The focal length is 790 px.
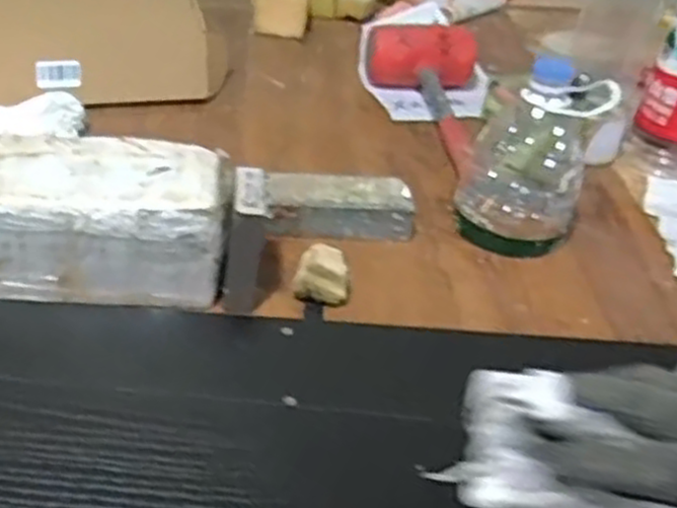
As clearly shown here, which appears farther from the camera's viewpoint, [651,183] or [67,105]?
[651,183]

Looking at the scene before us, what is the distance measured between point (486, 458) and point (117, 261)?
34.0cm

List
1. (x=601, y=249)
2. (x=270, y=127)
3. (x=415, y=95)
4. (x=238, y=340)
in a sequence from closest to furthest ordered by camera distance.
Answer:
(x=238, y=340) → (x=601, y=249) → (x=270, y=127) → (x=415, y=95)

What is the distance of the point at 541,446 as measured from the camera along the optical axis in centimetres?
39.3

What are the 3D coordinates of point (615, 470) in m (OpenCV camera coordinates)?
(0.116, 0.092, 0.378)

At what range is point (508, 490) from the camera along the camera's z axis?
0.358 m

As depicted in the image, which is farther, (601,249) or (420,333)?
(601,249)

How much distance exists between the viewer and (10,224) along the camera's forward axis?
0.576 meters

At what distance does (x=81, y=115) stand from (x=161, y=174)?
0.964 ft

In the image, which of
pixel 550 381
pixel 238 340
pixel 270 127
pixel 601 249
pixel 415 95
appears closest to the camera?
pixel 550 381

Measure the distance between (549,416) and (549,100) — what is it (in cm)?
40.5

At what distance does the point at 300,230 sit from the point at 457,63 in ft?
1.327

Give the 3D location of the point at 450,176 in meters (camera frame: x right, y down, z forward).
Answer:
(0.114, -0.084, 0.871)

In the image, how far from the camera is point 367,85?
1038mm

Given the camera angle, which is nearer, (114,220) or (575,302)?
(114,220)

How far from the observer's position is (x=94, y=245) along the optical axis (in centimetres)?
59.3

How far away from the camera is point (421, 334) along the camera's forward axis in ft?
1.992

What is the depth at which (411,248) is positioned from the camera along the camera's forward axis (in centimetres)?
76.9

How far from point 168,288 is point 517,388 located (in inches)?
12.31

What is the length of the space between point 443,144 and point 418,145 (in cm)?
2.9

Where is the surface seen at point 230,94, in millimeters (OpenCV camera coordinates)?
(-136, -201, 972)

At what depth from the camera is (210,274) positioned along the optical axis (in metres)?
0.624

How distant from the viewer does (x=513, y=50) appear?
1194 millimetres
